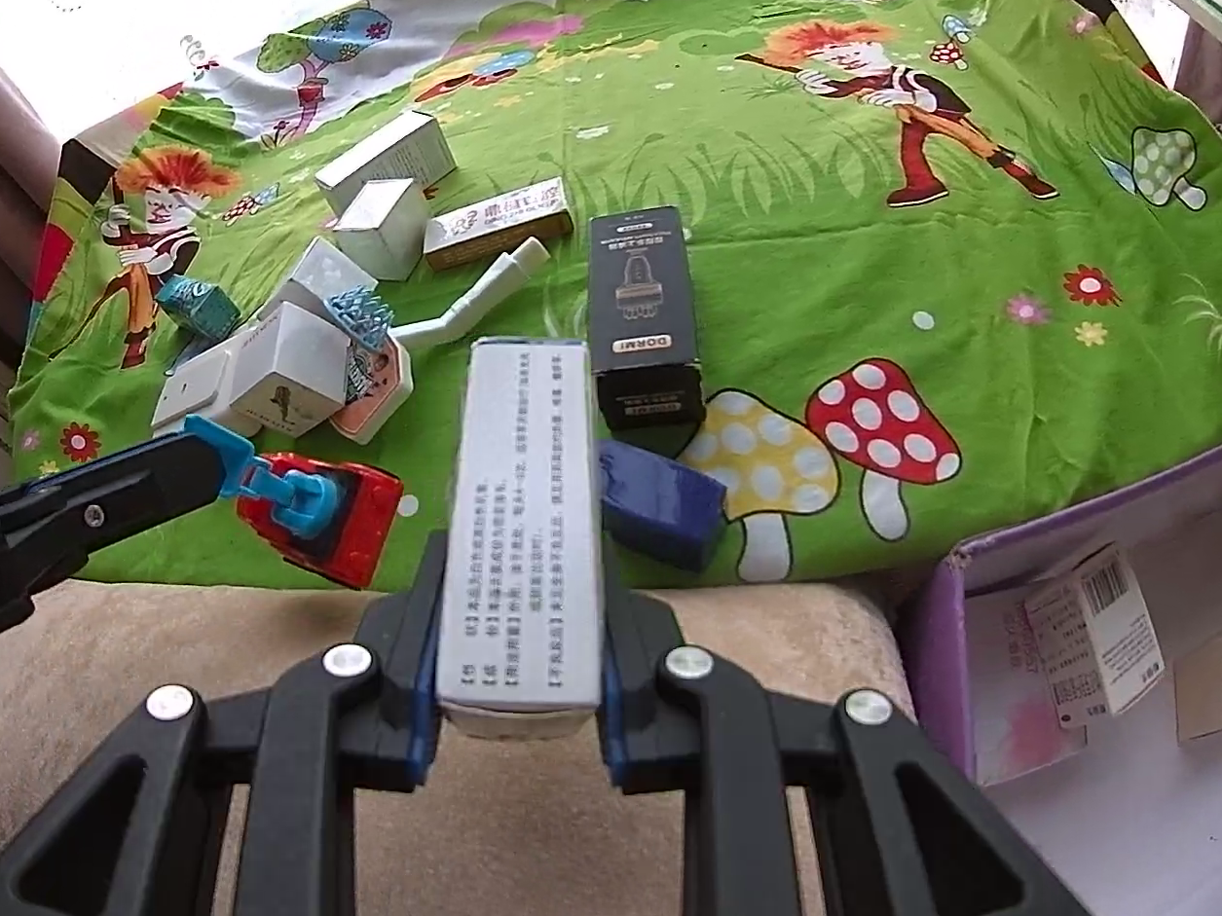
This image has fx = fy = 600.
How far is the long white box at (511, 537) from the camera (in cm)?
9.4
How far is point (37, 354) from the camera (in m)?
0.371
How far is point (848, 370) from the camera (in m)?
0.209
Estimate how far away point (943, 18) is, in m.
0.310
